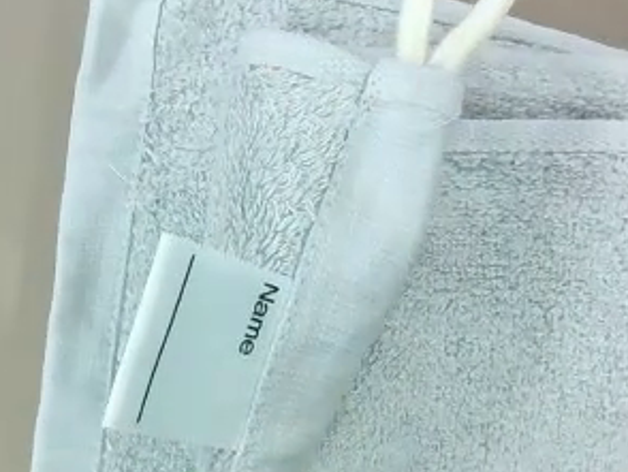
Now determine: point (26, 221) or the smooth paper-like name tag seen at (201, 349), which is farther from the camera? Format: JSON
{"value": "point (26, 221)"}
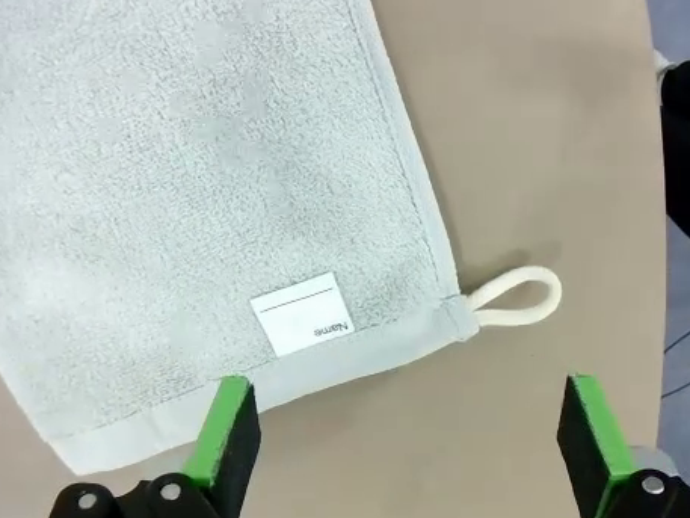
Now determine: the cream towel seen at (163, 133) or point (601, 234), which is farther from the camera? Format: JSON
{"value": "point (601, 234)"}
